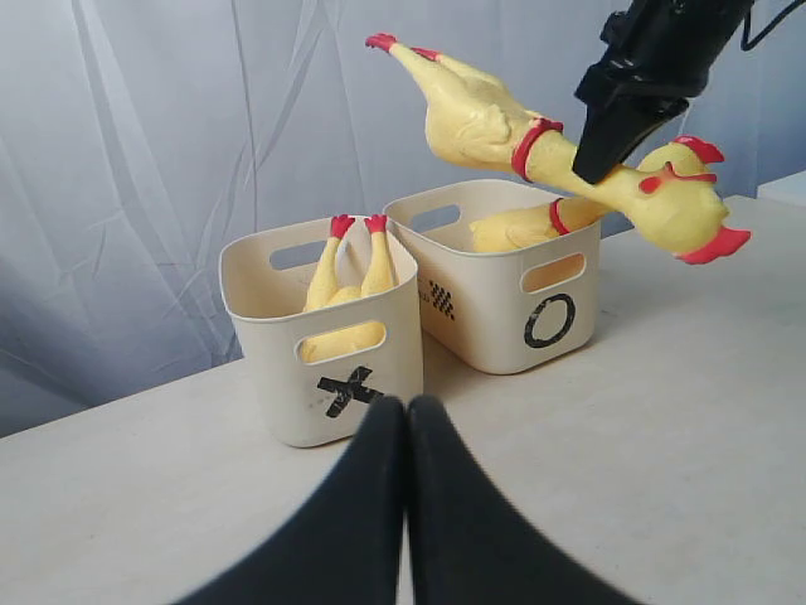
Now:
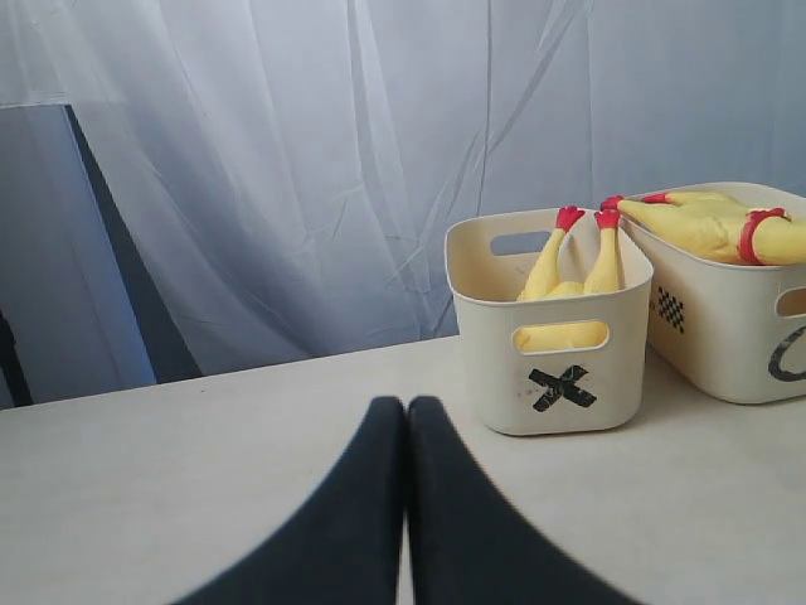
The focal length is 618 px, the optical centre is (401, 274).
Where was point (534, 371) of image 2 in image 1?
[322, 379]
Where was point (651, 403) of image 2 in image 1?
[433, 389]
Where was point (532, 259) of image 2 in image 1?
[312, 269]
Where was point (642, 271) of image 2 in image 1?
[409, 268]
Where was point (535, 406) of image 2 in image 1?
[328, 413]
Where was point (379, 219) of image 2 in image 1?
[148, 246]
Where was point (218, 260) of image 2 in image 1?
out of view
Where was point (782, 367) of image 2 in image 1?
[534, 336]
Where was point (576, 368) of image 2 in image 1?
[361, 369]
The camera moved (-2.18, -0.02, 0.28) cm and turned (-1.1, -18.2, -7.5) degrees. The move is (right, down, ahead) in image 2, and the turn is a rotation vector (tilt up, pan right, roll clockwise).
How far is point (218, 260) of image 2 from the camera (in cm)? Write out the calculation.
Match in image 1: out of view, so can't triangulate
Estimated depth ≈ 94.0 cm
